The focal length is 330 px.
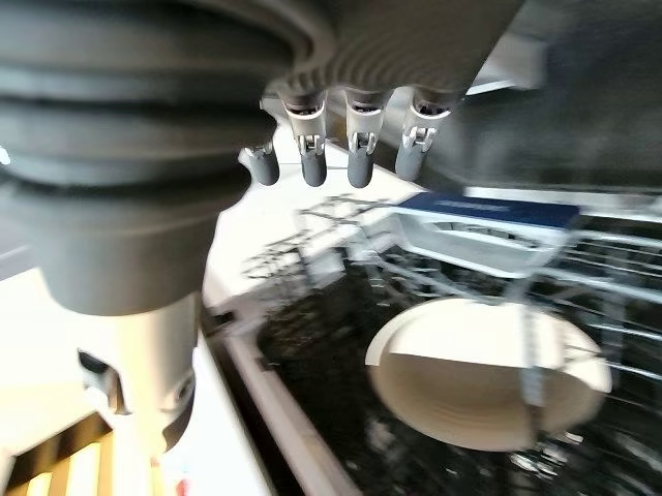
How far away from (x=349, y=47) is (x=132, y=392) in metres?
0.085

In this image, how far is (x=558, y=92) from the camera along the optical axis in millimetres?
266

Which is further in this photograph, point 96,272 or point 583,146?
point 583,146

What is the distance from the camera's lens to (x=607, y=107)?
0.252m

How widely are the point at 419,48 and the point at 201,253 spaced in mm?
63

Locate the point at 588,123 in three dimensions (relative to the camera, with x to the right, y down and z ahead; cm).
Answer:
(22.4, -11.5, 26.8)

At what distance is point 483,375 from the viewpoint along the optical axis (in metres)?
0.342

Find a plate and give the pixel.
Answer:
(486, 377)

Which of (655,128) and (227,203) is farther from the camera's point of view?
(655,128)

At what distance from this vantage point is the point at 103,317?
62 millimetres

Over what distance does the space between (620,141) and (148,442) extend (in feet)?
1.203

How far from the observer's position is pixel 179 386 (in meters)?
0.079

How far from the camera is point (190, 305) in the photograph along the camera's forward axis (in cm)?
7.1

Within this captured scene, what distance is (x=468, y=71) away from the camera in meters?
0.083

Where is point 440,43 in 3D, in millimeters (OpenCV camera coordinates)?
(26, -47, 70)

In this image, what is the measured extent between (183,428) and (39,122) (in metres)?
0.077

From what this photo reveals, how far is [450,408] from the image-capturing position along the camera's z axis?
33.5 centimetres

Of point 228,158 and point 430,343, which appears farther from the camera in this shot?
point 430,343
